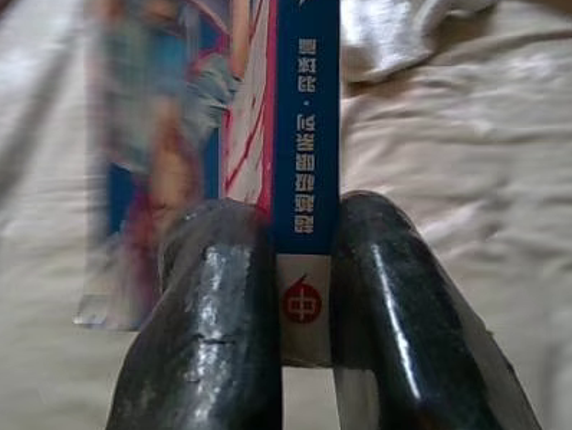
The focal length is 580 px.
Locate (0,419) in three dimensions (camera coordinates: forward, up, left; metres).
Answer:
(0.385, -0.138, 0.194)

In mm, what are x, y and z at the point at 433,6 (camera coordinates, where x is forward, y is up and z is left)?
(596, 218, -153)

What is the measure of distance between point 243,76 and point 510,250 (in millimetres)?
369

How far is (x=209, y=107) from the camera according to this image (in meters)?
0.151

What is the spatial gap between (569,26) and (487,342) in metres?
0.619

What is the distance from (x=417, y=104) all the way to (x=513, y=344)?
254 millimetres

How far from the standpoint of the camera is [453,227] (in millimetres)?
455

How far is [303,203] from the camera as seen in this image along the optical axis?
3.39 inches

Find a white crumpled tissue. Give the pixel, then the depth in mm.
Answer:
[406,19], 598 mm

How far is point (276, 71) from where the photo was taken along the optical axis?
8.8 centimetres

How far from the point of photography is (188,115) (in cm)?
15.6

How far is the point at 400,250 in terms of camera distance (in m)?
0.074

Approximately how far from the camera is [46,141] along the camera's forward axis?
21.96 inches

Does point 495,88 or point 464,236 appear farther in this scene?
point 495,88

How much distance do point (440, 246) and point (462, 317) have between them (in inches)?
15.39

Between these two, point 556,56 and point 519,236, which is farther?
point 556,56

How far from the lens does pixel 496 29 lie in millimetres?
606

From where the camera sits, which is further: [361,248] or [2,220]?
[2,220]
